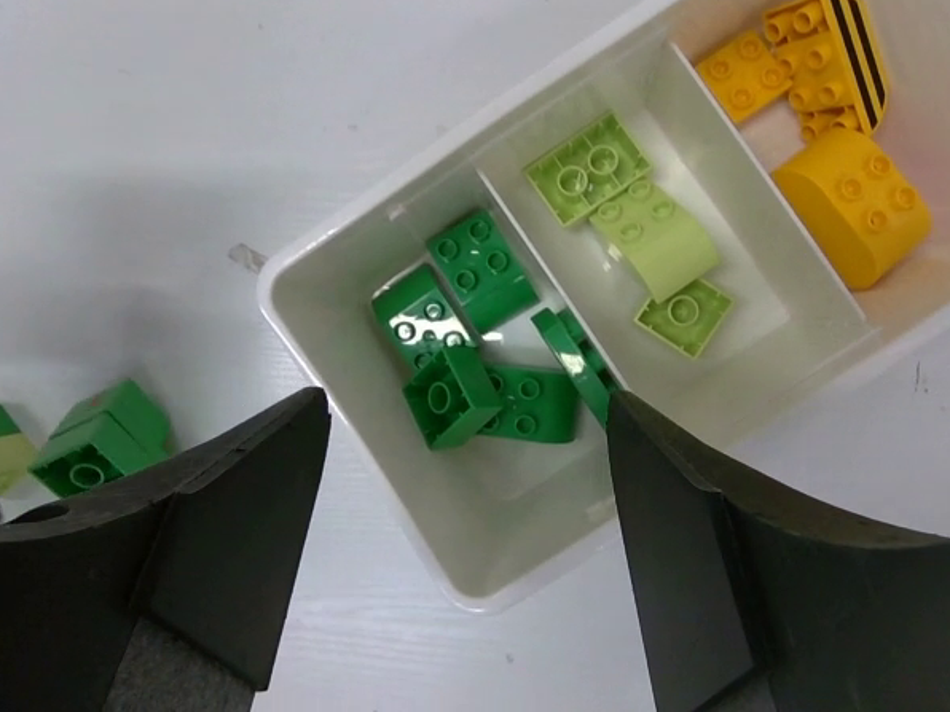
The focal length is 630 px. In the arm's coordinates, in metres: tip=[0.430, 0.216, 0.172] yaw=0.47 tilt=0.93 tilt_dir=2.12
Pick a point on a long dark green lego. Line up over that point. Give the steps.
Long dark green lego: pixel (416, 317)
Going straight down, the gripper lands at: (508, 385)
Offset right in the image ≈ -0.041 m
Offset up in the image ≈ 0.030 m
Image right, in the arm's axes = (cos(yaw), sin(yaw)) = (cos(0.47), sin(0.47)) = (0.892, 0.453)
Image up, in the arm's axes = (-sin(yaw), cos(yaw)) = (-0.453, 0.892)
Move = offset right × image right + offset up × image up = -0.041 × (0.892, 0.453) + 0.030 × (-0.453, 0.892) = (-0.050, 0.008) m
Goal = tip + move = (0.430, 0.216) + (-0.050, 0.008) = (0.380, 0.224) m
Length of the move = √((-0.050)² + 0.008²) = 0.051 m
Lined up before moving (within 0.02 m)? 0.051 ≥ 0.02, so no
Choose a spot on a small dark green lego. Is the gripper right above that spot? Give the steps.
Small dark green lego: pixel (491, 285)
Going straight down, the gripper lands at: (508, 385)
Offset right in the image ≈ -0.007 m
Offset up in the image ≈ 0.044 m
Image right, in the arm's axes = (cos(yaw), sin(yaw)) = (cos(0.47), sin(0.47)) = (0.892, 0.453)
Image up, in the arm's axes = (-sin(yaw), cos(yaw)) = (-0.453, 0.892)
Move = offset right × image right + offset up × image up = -0.007 × (0.892, 0.453) + 0.044 × (-0.453, 0.892) = (-0.026, 0.036) m
Goal = tip + move = (0.430, 0.216) + (-0.026, 0.036) = (0.404, 0.252) m
Length of the move = √((-0.026)² + 0.036²) = 0.044 m
Lined up (within 0.02 m)? 0.044 ≥ 0.02, so no
